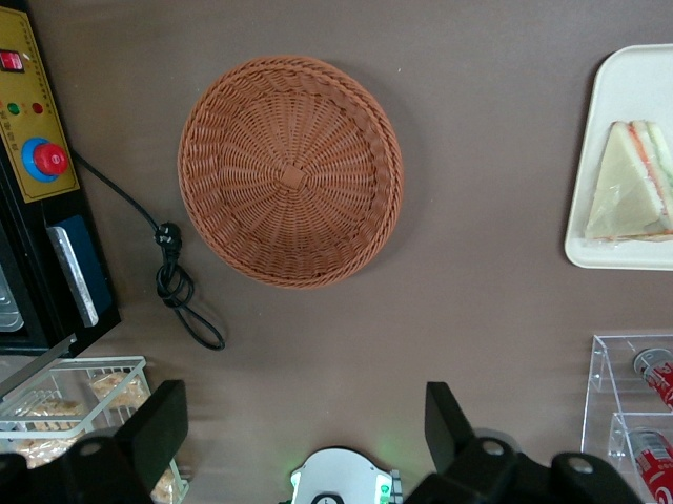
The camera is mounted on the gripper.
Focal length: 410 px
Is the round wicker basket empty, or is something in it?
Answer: The round wicker basket is empty.
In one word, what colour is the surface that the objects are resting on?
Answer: Brownish-grey
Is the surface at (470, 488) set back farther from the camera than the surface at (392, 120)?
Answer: no
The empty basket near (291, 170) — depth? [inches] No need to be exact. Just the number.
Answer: 21
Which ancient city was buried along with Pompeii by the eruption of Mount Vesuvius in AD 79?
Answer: Herculaneum was also buried by the eruption.
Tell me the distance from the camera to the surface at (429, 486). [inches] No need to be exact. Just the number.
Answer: 3
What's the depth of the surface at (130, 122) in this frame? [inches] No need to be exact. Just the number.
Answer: 22
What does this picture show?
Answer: A robot gripper's view looks down on a brownish-grey surface with a round wicker item, a wrapped sandwich on a white tray, red cans in a clear holder, a white wire basket of packaged food, and a black appliance with a yellow control panel.
